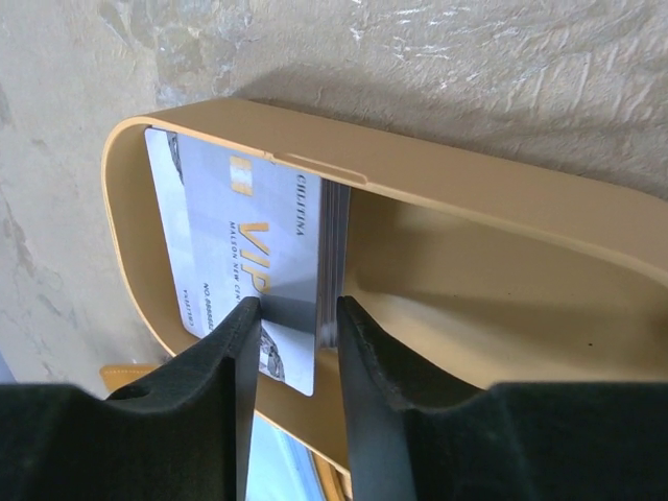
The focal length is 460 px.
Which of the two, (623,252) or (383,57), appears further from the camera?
(383,57)

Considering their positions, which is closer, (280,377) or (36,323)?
(280,377)

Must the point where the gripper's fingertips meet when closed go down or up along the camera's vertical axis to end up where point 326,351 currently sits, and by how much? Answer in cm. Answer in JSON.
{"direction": "down", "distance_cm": 2.3}

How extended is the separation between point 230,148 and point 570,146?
3.39 inches

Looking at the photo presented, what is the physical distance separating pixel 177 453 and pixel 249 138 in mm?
82

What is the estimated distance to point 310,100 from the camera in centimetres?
14.7

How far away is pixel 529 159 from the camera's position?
118 millimetres

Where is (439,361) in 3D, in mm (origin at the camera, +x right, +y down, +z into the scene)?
(37, 39, 162)

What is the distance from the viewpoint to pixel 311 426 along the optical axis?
156mm

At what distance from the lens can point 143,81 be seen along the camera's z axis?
7.46 inches

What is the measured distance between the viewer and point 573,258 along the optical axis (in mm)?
122

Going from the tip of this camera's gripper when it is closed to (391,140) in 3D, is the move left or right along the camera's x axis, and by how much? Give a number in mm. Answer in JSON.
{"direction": "right", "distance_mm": 27}

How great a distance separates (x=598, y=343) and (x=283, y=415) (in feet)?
0.33

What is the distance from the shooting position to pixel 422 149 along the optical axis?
0.11 metres

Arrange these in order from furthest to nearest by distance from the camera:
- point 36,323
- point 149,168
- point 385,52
point 36,323, point 149,168, point 385,52

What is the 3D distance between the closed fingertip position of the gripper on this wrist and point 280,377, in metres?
0.03

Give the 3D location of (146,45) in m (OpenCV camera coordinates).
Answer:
(-0.076, -0.083, 0.179)

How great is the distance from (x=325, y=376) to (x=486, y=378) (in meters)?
0.06

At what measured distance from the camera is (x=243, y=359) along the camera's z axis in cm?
9.4

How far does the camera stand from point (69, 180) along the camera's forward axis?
263 mm

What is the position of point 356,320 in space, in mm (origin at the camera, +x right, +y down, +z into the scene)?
(6, 18, 117)

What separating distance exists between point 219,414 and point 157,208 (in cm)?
11.9

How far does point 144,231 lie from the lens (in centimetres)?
17.2

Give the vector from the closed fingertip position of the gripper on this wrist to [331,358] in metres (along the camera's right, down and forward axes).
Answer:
(0.010, 0.026, 0.033)

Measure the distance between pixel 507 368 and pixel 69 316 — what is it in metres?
0.35

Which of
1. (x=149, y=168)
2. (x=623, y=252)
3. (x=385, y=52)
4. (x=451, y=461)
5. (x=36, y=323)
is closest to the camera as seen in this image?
(x=451, y=461)

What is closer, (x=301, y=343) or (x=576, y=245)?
(x=576, y=245)
